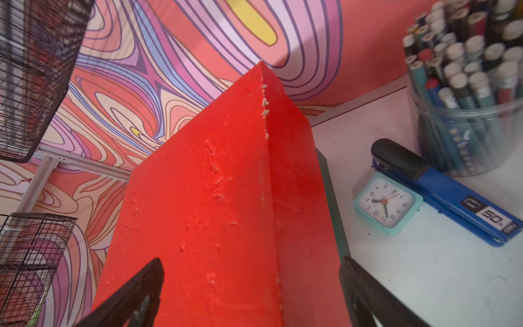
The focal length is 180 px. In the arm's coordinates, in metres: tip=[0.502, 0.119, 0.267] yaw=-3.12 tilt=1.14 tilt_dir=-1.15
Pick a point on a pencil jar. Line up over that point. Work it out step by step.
Pencil jar: pixel (469, 140)
Going straight down, the gripper lands at: (282, 270)
Error right in the image ~ 0.133 m
Error up in the image ~ 0.099 m
Image right, in the arm's axes = (cos(yaw), sin(yaw)) = (cos(-3.12), sin(-3.12)) = (-1.000, -0.022)
Image up, in the arm's axes = (-sin(yaw), cos(yaw)) = (0.022, -1.000)
Move = error right * image right + error up * image up = 0.133 * (-1.000, -0.022) + 0.099 * (0.022, -1.000) = (-0.131, -0.102) m
Target = tip + move = (0.502, 0.119) + (-0.131, -0.102) = (0.371, 0.017) m
Distance to move = sqrt((-0.131)**2 + (-0.102)**2) = 0.166 m
Lined up already (within 0.02 m)? 0.166 >= 0.02, so no
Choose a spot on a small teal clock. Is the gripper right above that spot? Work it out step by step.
Small teal clock: pixel (387, 202)
Going straight down, the gripper lands at: (282, 270)
Error right in the image ~ 0.055 m
Error up in the image ~ 0.081 m
Image right, in the arm's axes = (cos(yaw), sin(yaw)) = (cos(-3.12), sin(-3.12)) = (-1.000, -0.022)
Image up, in the arm's axes = (-sin(yaw), cos(yaw)) = (0.022, -1.000)
Move = error right * image right + error up * image up = 0.055 * (-1.000, -0.022) + 0.081 * (0.022, -1.000) = (-0.053, -0.082) m
Target = tip + move = (0.502, 0.119) + (-0.053, -0.082) = (0.449, 0.037) m
Distance to move = sqrt((-0.053)**2 + (-0.082)**2) = 0.098 m
Lined up (within 0.02 m)? 0.098 >= 0.02, so no
